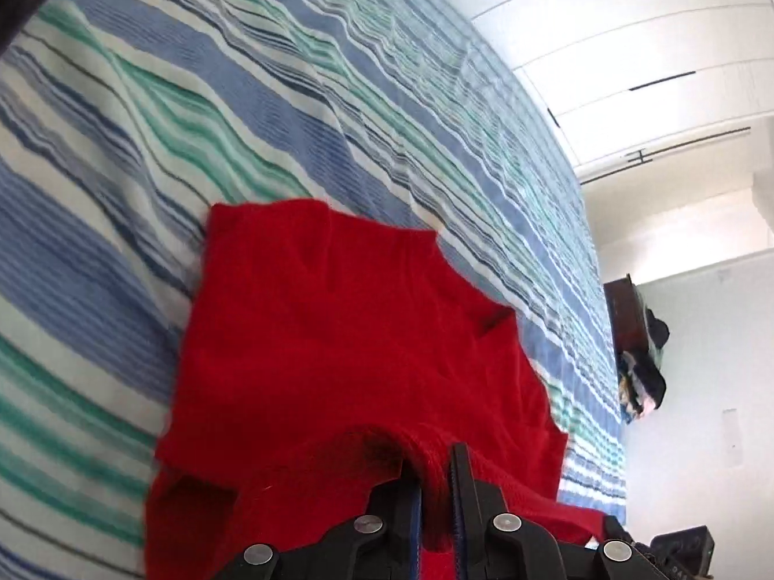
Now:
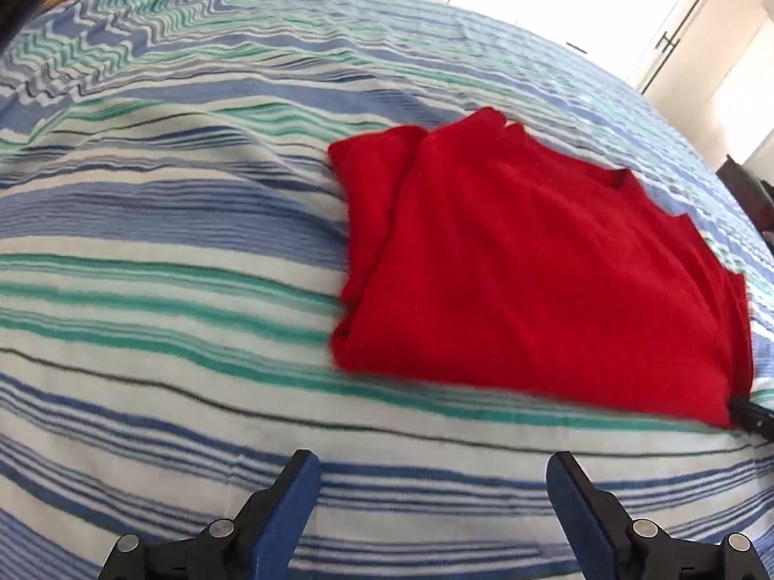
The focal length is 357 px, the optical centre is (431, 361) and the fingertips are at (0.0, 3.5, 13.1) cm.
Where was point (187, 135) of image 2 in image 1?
[87, 109]
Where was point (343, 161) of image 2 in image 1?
[218, 235]
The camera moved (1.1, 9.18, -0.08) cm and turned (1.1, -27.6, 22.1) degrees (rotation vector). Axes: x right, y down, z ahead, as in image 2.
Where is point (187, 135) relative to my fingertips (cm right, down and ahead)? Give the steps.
Match in image 1: (87, 109)
Lens distortion: too large to triangulate
Depth ≈ 16.4 cm
Right of the camera ≈ -16.8 cm
Down from the camera ≈ -15.5 cm
From the fingertips = (right, down, depth) − fingertips = (-16.8, -15.5, 16.4) − (0.0, 3.5, 13.1) = (-16.8, -19.0, 3.3) cm
Is that point where the fingertips would close? no
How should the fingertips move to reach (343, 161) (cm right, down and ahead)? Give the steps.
Match in image 1: (218, 235)
Lens distortion: too large to triangulate
Depth ≈ 17.9 cm
Right of the camera ≈ -5.1 cm
Down from the camera ≈ -11.6 cm
From the fingertips = (right, down, depth) − fingertips = (-5.1, -11.6, 17.9) − (0.0, 3.5, 13.1) = (-5.1, -15.1, 4.8) cm
Is that point where the fingertips would close? no
